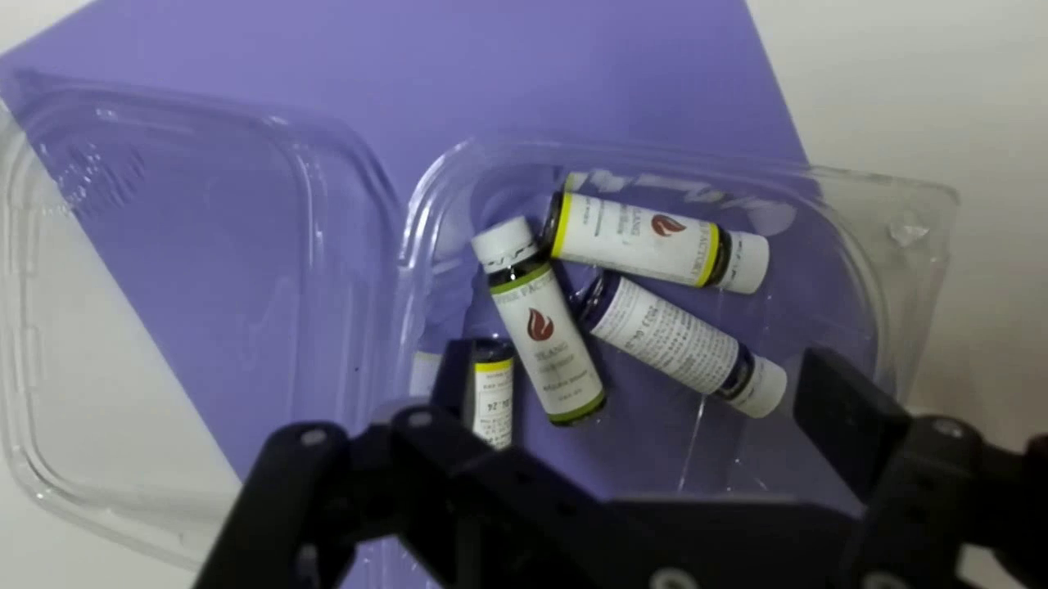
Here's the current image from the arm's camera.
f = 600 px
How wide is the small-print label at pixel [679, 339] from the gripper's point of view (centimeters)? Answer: 2.3 cm
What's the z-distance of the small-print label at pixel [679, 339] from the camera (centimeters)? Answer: 21.5 cm
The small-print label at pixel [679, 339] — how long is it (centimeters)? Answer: 5.1 cm
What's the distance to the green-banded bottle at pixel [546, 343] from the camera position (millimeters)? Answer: 218 mm
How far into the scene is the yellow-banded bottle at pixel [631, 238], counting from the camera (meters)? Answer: 0.208 m
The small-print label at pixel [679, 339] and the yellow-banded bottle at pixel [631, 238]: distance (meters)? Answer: 0.040 m
